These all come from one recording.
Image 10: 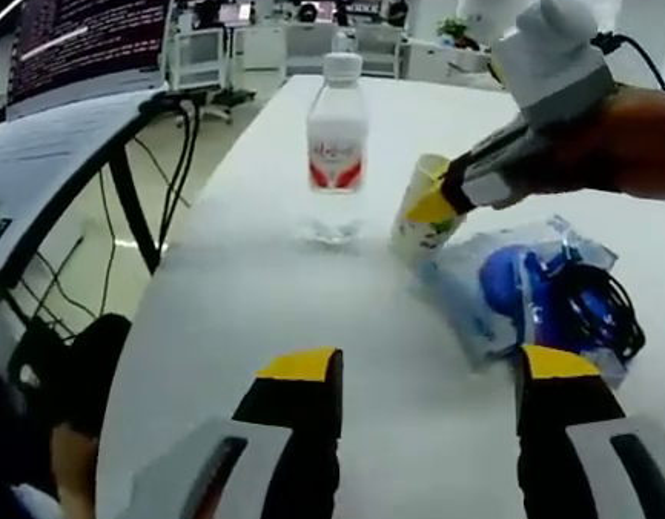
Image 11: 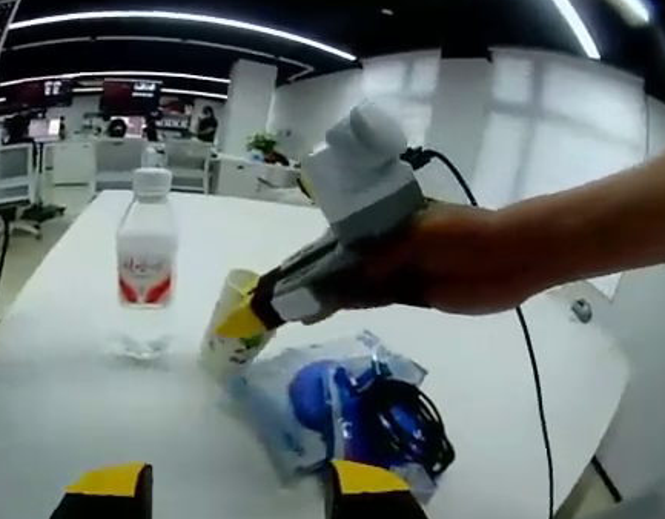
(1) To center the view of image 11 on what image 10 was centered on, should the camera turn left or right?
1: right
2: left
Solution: 2
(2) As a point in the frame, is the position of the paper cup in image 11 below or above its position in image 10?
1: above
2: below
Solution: 2
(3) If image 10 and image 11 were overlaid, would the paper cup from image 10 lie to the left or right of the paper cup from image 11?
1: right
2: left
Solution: 1
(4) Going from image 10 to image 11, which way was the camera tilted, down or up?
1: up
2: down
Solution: 1
